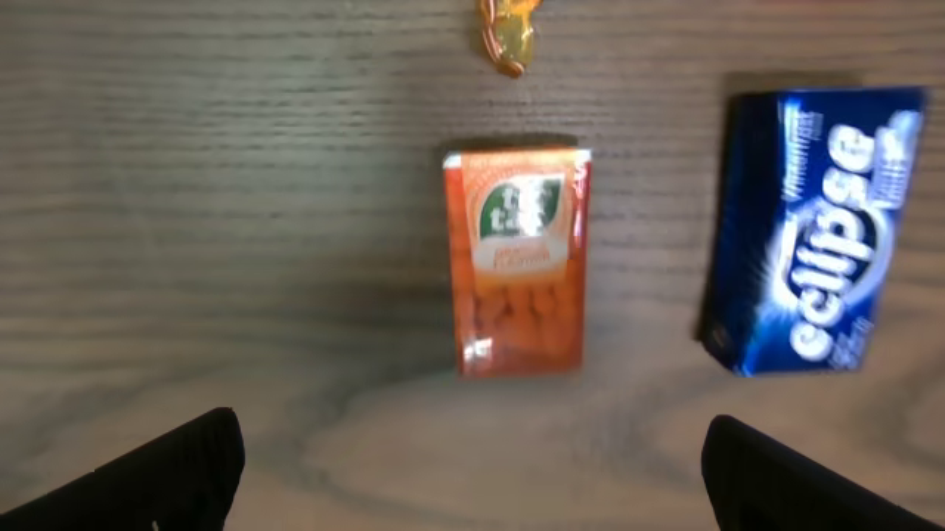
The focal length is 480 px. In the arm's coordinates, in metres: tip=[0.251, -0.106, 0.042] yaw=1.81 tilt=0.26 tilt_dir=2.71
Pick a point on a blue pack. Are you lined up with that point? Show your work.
Blue pack: pixel (812, 227)
Spot straight below the gripper: (446, 341)
Offset right in the image ≈ 0.090 m
Offset up in the image ≈ 0.038 m
Image right, in the arm's axes = (cos(yaw), sin(yaw)) = (cos(1.81), sin(1.81)) = (-0.237, 0.972)
Image up, in the arm's axes = (-sin(yaw), cos(yaw)) = (-0.972, -0.237)
Move = offset right × image right + offset up × image up = 0.090 × (-0.237, 0.972) + 0.038 × (-0.972, -0.237) = (-0.058, 0.078) m
Goal = tip + move = (0.251, -0.106) + (-0.058, 0.078) = (0.193, -0.028) m
Length of the move = √((-0.058)² + 0.078²) = 0.097 m
Lined up (within 0.02 m)? 0.097 ≥ 0.02, so no
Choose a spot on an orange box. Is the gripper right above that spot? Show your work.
Orange box: pixel (517, 257)
Spot straight below the gripper: (446, 341)
Offset right in the image ≈ 0.018 m
Offset up in the image ≈ 0.030 m
Image right, in the arm's axes = (cos(yaw), sin(yaw)) = (cos(1.81), sin(1.81)) = (-0.237, 0.972)
Image up, in the arm's axes = (-sin(yaw), cos(yaw)) = (-0.972, -0.237)
Move = offset right × image right + offset up × image up = 0.018 × (-0.237, 0.972) + 0.030 × (-0.972, -0.237) = (-0.033, 0.010) m
Goal = tip + move = (0.251, -0.106) + (-0.033, 0.010) = (0.218, -0.096) m
Length of the move = √((-0.033)² + 0.010²) = 0.034 m
Lined up (within 0.02 m)? 0.034 ≥ 0.02, so no
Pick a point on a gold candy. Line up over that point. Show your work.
Gold candy: pixel (510, 37)
Spot straight below the gripper: (446, 341)
Offset right in the image ≈ 0.017 m
Offset up in the image ≈ 0.084 m
Image right, in the arm's axes = (cos(yaw), sin(yaw)) = (cos(1.81), sin(1.81)) = (-0.237, 0.972)
Image up, in the arm's axes = (-sin(yaw), cos(yaw)) = (-0.972, -0.237)
Move = offset right × image right + offset up × image up = 0.017 × (-0.237, 0.972) + 0.084 × (-0.972, -0.237) = (-0.086, -0.003) m
Goal = tip + move = (0.251, -0.106) + (-0.086, -0.003) = (0.165, -0.109) m
Length of the move = √((-0.086)² + (-0.003)²) = 0.086 m
Lined up before moving (within 0.02 m)? 0.086 ≥ 0.02, so no
